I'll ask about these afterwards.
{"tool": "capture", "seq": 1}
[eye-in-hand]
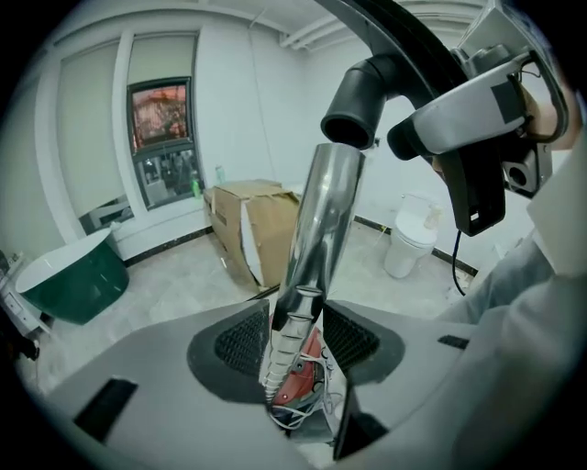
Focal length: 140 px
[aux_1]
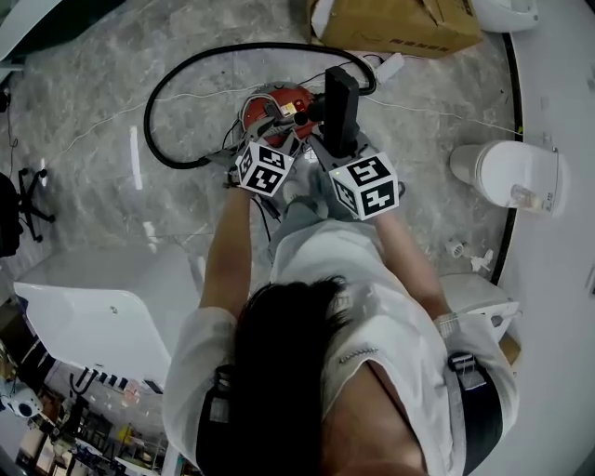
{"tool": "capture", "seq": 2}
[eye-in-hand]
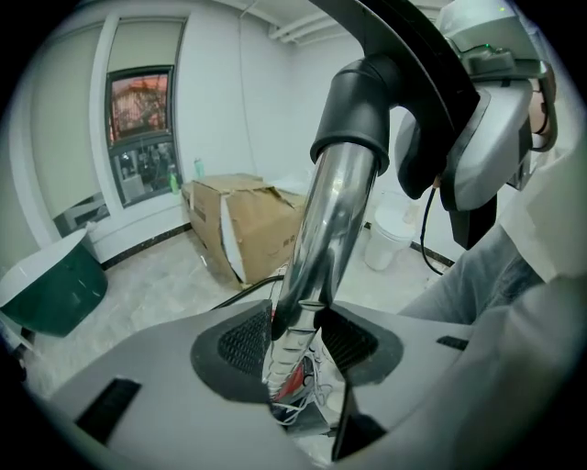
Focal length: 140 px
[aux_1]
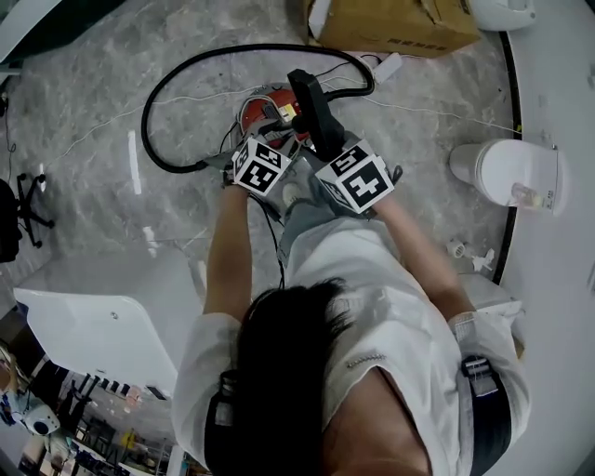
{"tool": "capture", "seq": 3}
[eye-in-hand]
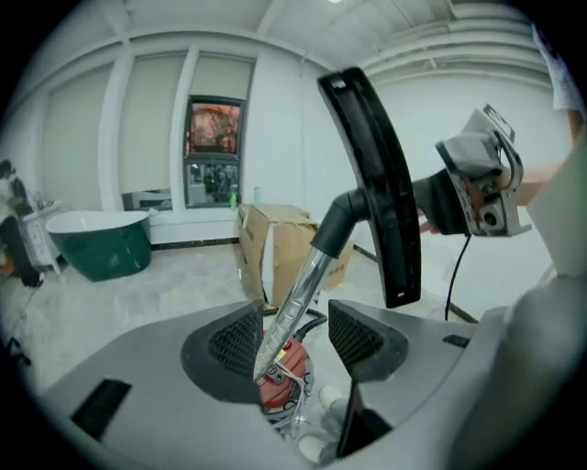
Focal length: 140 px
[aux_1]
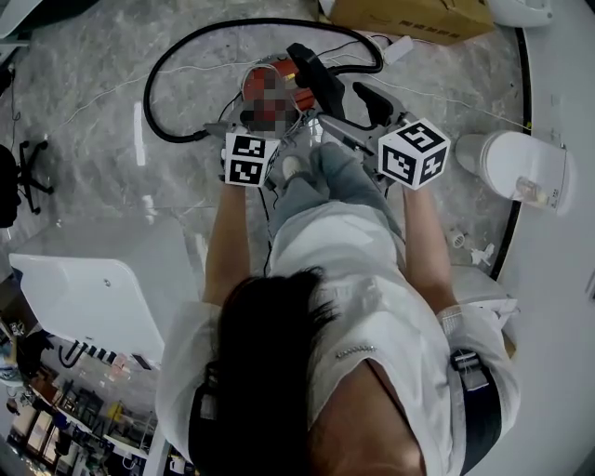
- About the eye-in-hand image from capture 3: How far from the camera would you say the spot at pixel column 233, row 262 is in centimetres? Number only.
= 140.5
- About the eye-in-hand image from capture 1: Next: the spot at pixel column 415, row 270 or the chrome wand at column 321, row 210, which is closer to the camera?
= chrome wand at column 321, row 210
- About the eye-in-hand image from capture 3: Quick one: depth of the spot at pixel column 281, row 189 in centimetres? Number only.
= 182.4
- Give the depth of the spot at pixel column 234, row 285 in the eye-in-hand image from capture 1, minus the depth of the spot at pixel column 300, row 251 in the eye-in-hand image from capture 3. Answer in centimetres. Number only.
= 13.3
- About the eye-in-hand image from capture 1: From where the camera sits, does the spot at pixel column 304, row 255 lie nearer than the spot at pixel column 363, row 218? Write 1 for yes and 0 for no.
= 1
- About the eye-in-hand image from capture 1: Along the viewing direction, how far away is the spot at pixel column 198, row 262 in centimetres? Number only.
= 114.8
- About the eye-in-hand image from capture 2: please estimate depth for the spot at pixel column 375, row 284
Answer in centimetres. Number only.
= 97.8
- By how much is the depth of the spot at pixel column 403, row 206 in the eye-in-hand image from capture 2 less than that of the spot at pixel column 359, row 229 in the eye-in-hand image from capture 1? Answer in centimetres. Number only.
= 48.7
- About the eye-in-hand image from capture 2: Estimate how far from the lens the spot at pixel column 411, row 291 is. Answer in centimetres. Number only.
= 89.3
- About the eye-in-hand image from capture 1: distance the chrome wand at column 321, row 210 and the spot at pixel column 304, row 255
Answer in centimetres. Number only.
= 2.7
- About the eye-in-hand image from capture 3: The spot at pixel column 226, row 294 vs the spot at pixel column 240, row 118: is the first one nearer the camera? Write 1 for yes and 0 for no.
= 1
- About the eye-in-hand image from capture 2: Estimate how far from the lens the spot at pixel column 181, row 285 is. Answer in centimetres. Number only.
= 83.7
